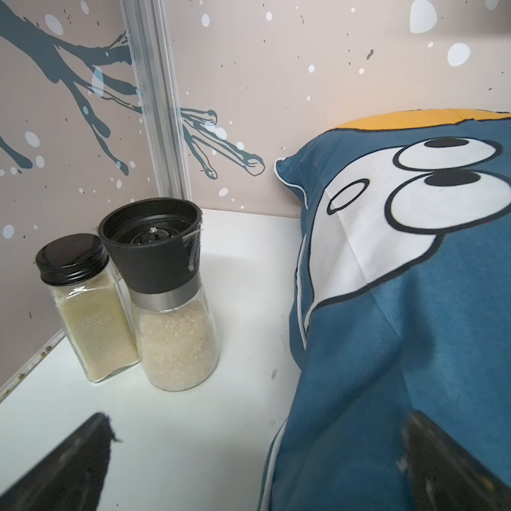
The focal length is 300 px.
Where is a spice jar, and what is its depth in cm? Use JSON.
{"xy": [74, 264], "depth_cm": 18.5}
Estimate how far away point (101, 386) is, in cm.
23.4
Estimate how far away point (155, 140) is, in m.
0.463
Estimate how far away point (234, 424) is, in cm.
21.0
